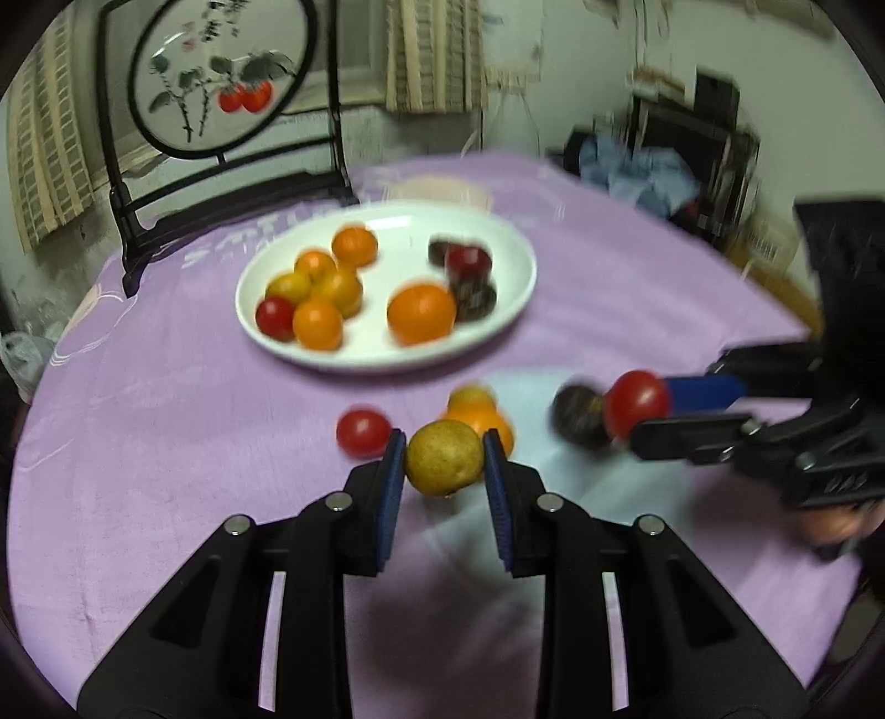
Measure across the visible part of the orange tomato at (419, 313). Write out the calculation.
Actual size ≈ 4.4 cm
Edge pixels: (388, 320), (455, 305)
Size in pixels = √((455 - 388)² + (320 - 305)²) = 69 px
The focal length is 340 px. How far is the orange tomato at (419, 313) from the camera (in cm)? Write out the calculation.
Depth = focal length · actual size / size in pixels = 340 · 4.4 / 69 = 21.7 cm
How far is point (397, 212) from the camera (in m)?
0.36
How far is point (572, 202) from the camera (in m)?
0.47
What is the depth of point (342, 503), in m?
0.07
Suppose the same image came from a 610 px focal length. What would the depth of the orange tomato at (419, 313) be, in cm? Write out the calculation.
Depth = focal length · actual size / size in pixels = 610 · 4.4 / 69 = 38.9 cm
